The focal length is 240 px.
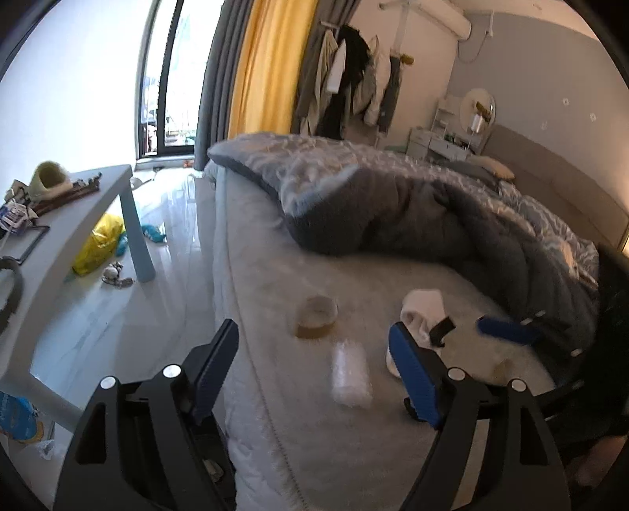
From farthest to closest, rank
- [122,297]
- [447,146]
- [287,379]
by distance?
[447,146] > [122,297] > [287,379]

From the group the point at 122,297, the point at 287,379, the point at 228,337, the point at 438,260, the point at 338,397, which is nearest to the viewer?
the point at 228,337

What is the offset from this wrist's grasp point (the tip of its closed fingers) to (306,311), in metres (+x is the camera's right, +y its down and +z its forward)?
(-0.007, 0.021, 0.130)

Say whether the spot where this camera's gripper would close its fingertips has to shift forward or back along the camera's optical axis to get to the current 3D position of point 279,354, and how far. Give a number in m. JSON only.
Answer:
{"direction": "forward", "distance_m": 0.106}

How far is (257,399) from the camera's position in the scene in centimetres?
20.1

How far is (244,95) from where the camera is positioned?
1400mm

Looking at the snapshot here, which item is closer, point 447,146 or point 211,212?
point 211,212

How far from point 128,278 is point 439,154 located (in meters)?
2.489

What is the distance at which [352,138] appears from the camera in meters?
2.026

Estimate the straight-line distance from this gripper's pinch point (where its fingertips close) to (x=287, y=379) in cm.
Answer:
11.9

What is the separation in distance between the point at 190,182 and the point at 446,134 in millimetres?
2400

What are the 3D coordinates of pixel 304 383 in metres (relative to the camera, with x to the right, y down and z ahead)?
(-0.008, 0.118, 0.212)

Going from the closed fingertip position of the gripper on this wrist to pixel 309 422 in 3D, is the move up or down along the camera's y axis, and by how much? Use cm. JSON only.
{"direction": "down", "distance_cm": 10.9}

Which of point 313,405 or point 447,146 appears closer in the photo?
point 313,405

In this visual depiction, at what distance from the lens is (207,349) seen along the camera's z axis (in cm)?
9.3

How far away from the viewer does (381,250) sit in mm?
434

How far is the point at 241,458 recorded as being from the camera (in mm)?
192

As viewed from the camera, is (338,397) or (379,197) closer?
(338,397)

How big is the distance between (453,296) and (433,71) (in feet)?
8.571

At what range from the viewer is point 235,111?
1443 millimetres

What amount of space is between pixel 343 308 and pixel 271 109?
1749mm

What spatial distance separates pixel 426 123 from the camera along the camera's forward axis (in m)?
2.087

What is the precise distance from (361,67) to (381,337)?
6.269 feet

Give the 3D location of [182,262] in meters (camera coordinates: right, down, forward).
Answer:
(-0.549, 0.005, 0.910)

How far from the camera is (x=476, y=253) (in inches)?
16.91

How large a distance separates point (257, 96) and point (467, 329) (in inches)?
71.14

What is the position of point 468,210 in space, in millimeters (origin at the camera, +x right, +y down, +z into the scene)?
(328, -108, 425)
